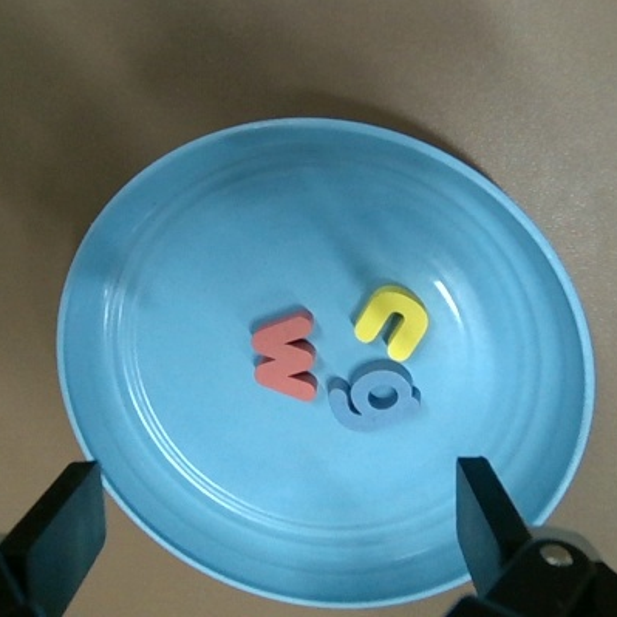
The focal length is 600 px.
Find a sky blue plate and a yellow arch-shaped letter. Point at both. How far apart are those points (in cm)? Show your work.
Sky blue plate: pixel (263, 221), depth ≈ 22.1 cm
Yellow arch-shaped letter: pixel (390, 300), depth ≈ 21.8 cm
Difference in the image plane ≈ 5.5 cm
Depth difference = 22.1 − 21.8 = 0.3 cm
Straight-line distance = √(difference in the image plane² + depth difference²) = √(5.5² + 0.3²) = 5.5 cm
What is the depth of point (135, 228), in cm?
21.9
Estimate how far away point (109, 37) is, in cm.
21.7
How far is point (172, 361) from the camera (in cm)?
24.2
